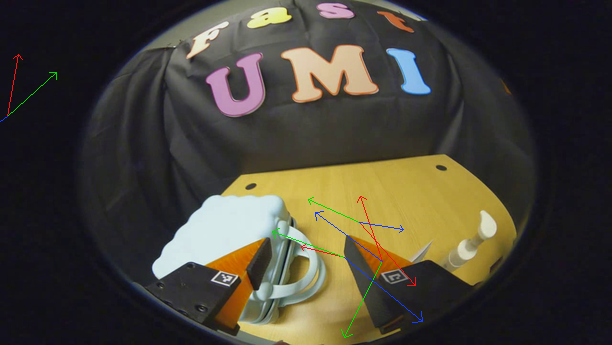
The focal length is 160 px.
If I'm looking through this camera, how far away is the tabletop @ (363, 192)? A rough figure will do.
20 inches
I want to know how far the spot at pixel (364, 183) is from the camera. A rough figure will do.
22 inches
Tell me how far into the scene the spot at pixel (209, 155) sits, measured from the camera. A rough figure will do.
29 inches
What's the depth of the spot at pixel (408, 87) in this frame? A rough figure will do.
17 inches
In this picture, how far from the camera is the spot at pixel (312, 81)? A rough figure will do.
19 inches
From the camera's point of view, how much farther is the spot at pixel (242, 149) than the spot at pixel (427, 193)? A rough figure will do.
12 inches
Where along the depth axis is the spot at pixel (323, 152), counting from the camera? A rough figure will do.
26 inches
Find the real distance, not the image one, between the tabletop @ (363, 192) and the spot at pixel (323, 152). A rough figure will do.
11 inches
